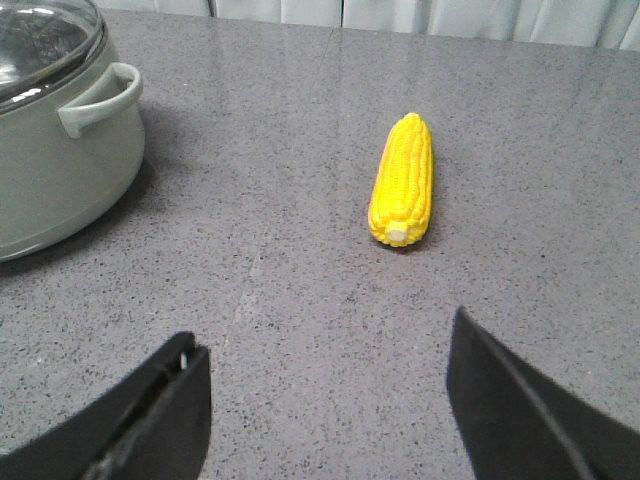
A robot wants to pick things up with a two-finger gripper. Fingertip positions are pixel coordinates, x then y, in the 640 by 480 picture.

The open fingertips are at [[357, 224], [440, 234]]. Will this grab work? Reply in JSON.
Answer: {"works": false, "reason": "off_balance"}

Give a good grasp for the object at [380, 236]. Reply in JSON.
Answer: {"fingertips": [[366, 175], [440, 184]]}

